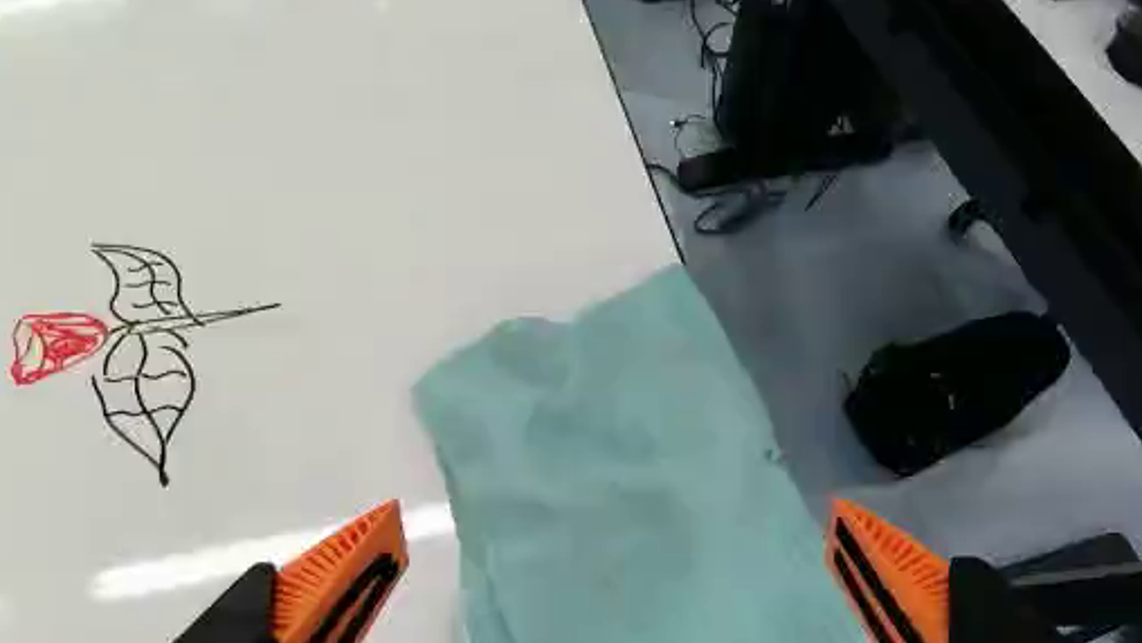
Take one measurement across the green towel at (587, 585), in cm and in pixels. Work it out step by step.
Real size ≈ 16.5 cm
Edges: (469, 627), (804, 510)
Size in the image = √((804 - 469)² + (627 - 510)²) = 355 px
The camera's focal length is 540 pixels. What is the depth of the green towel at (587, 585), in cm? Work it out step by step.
Distance from the camera = focal length × real size / size in the image = 540 × 16.5 / 355 = 25.1 cm
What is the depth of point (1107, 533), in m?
1.052
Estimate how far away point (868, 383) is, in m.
1.073
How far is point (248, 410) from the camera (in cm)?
28.9
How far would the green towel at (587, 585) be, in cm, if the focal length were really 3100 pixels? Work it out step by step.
Distance from the camera = focal length × real size / size in the image = 3100 × 16.5 / 355 = 144.1 cm
